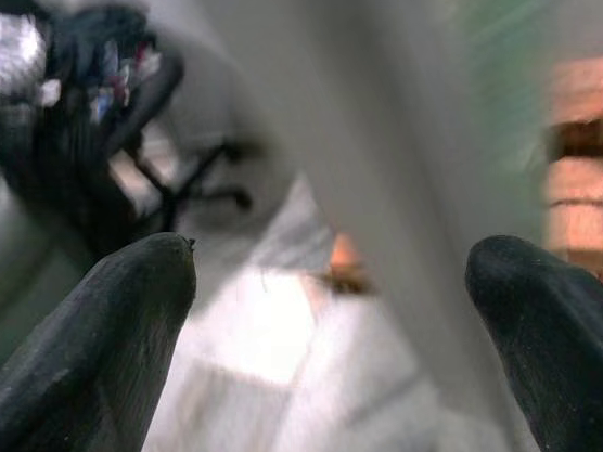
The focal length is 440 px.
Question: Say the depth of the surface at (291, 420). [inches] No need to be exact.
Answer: About 35in from the camera.

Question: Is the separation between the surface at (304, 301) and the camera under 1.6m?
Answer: yes

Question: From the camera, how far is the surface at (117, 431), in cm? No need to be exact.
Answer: Close to 7cm.

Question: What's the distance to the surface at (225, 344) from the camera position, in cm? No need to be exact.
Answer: The surface at (225, 344) sits about 109cm away.

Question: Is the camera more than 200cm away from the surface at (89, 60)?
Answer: no

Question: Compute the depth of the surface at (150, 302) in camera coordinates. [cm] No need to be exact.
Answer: Somewhere near 8cm.

